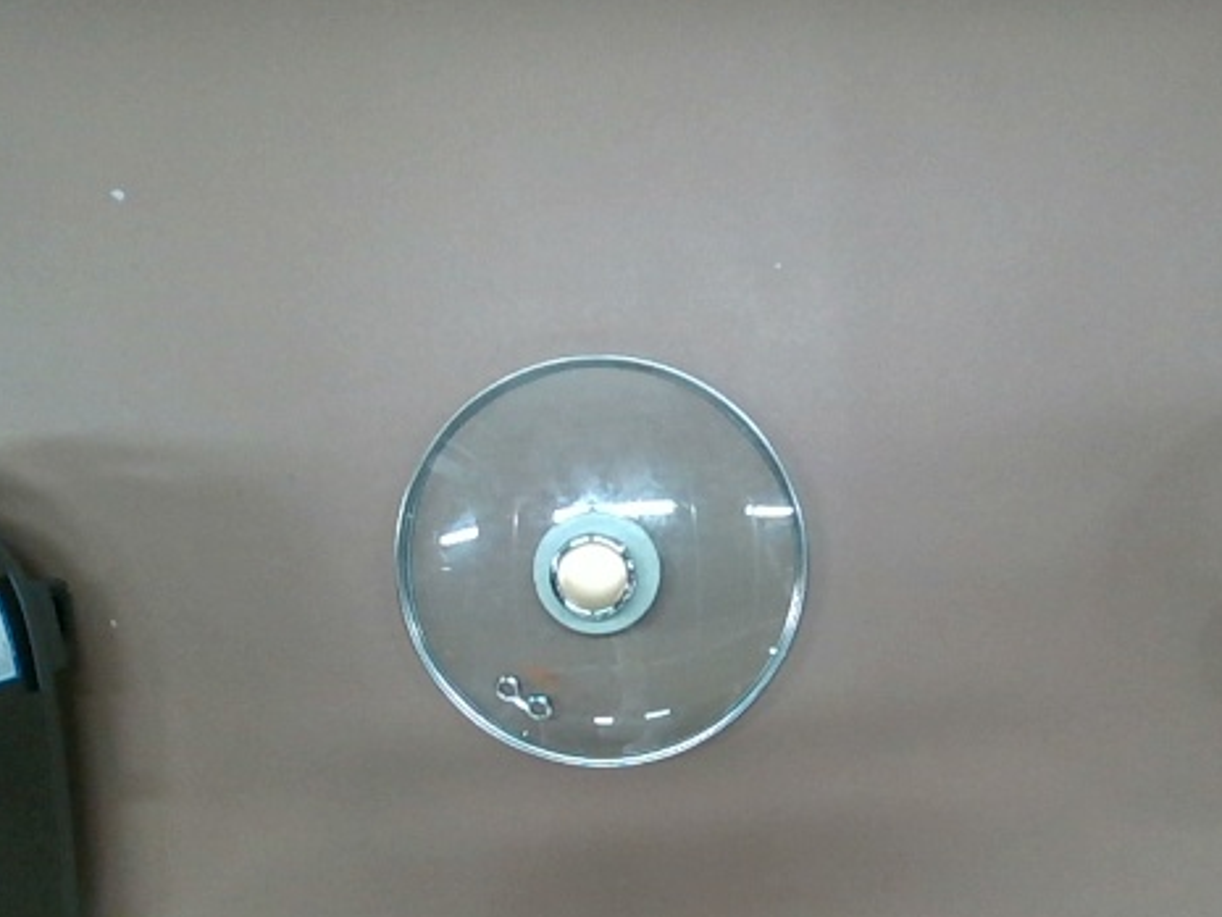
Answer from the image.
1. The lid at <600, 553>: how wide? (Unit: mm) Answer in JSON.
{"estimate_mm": 237}
